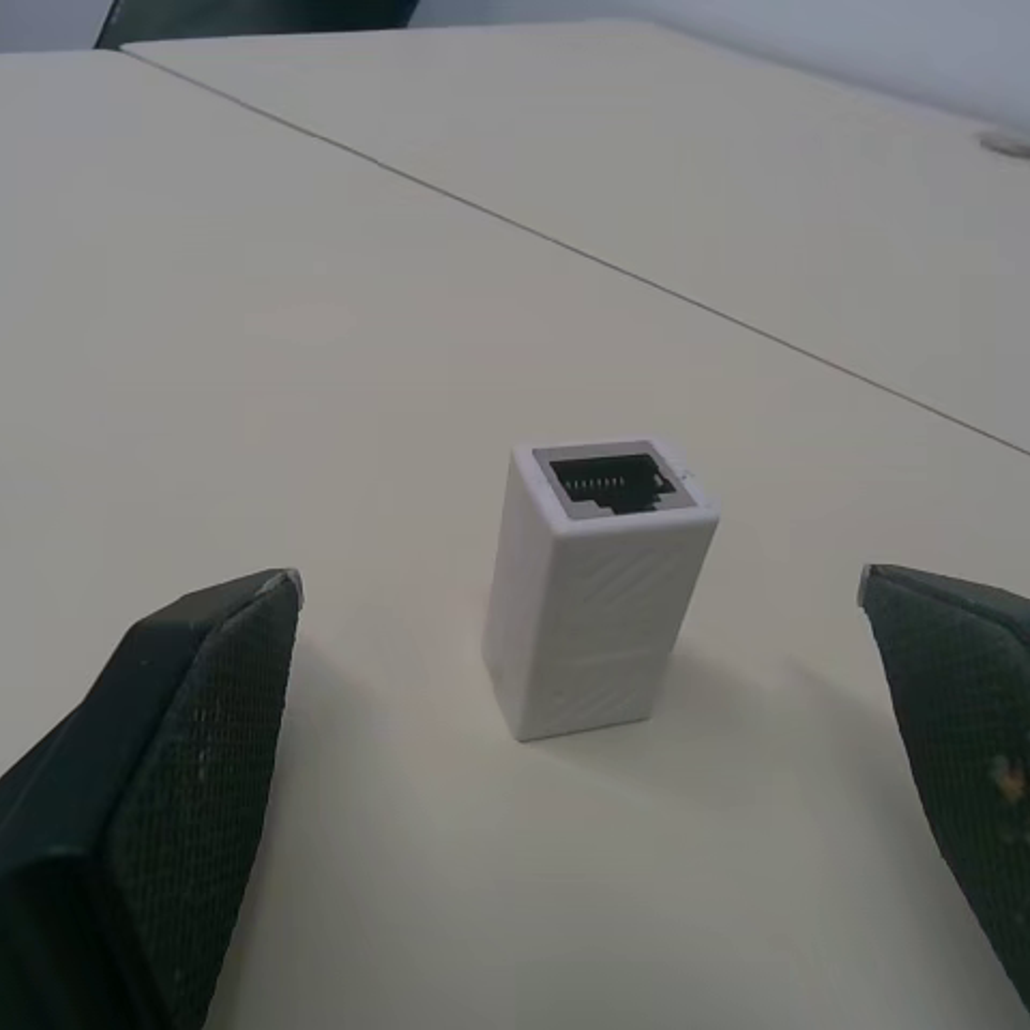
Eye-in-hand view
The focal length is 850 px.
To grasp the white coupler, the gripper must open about 24 millimetres.
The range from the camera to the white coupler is 95 millimetres.
